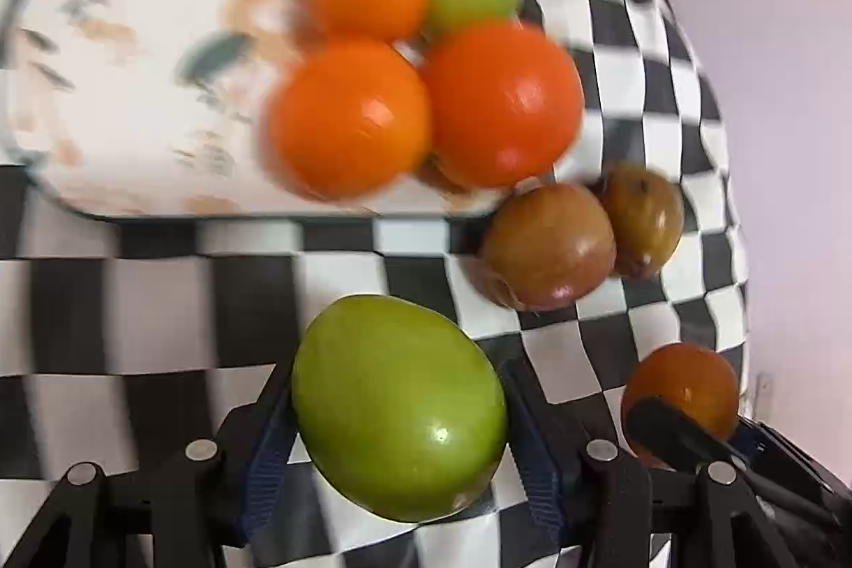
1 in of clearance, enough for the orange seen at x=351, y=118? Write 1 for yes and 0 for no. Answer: 0
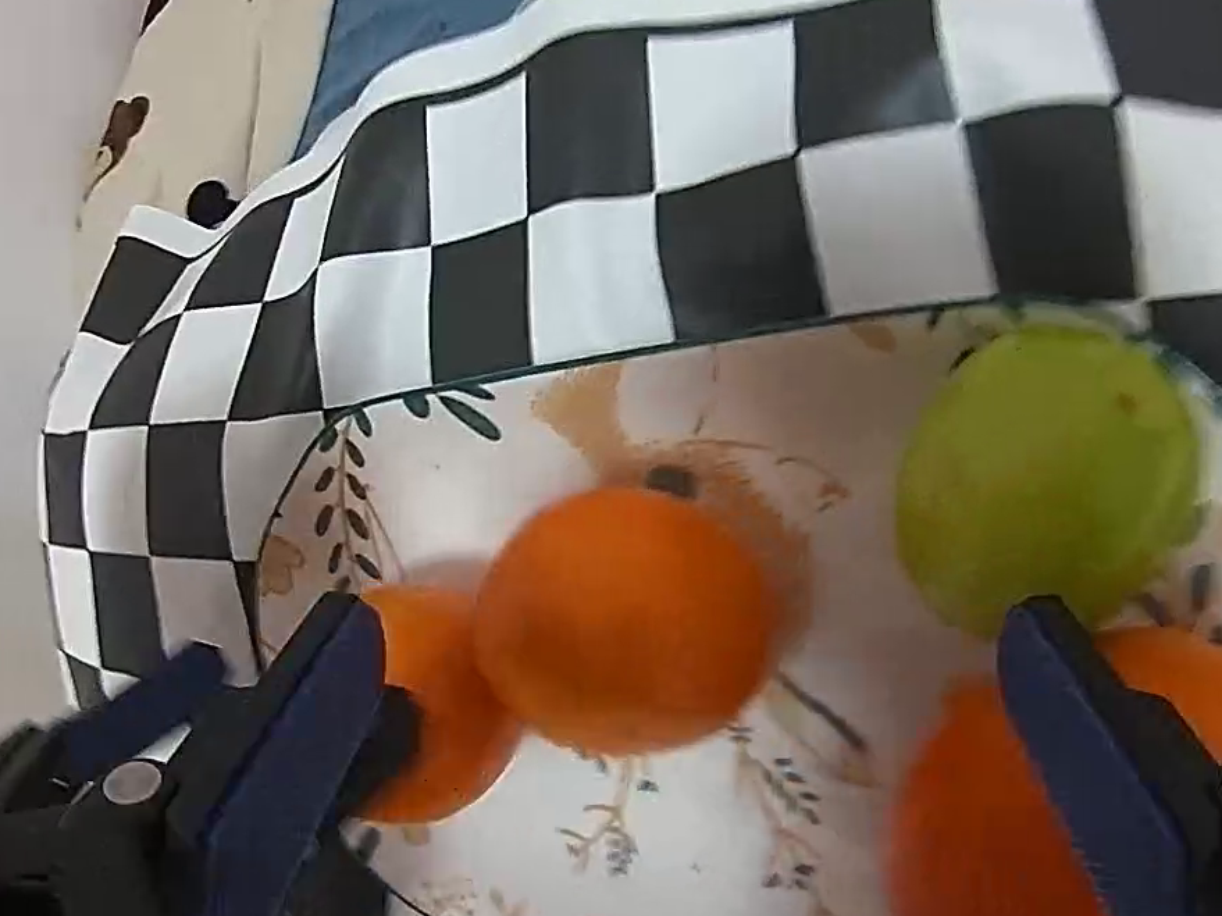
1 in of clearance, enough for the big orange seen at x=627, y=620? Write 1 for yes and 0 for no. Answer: 0
